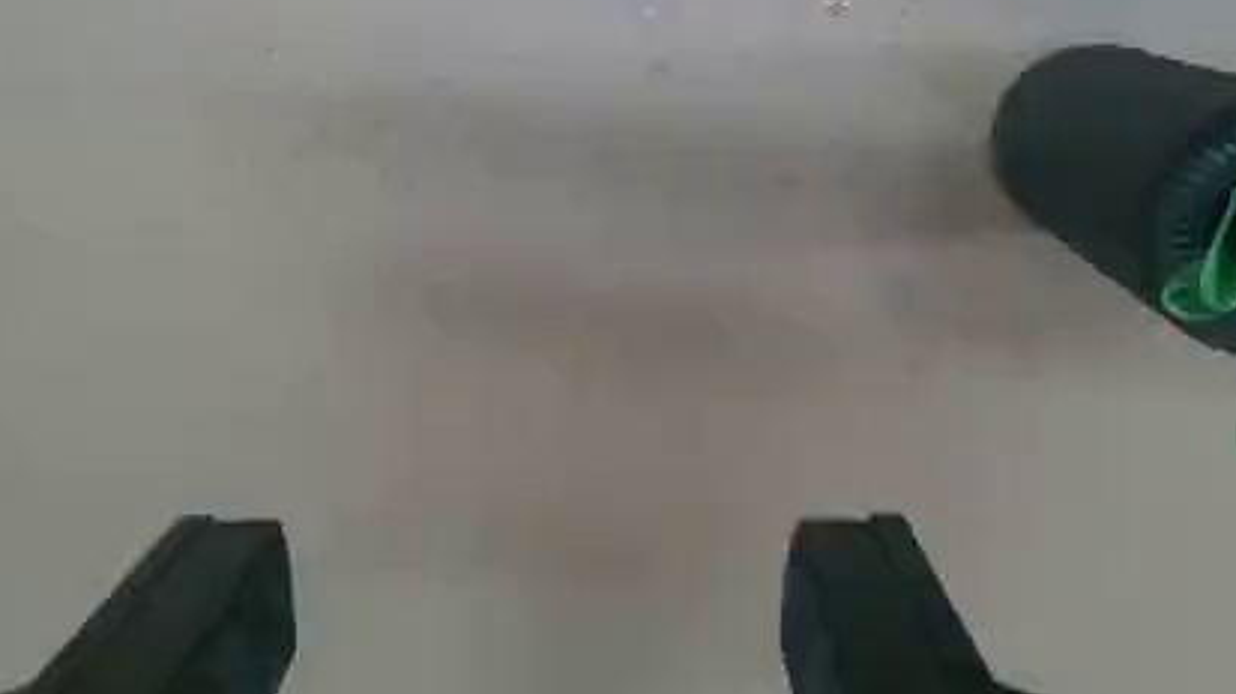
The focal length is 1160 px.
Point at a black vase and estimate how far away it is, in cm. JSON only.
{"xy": [1123, 145], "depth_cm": 42.0}
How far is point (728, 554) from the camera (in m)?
0.626
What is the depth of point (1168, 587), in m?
0.626
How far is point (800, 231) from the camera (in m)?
0.587
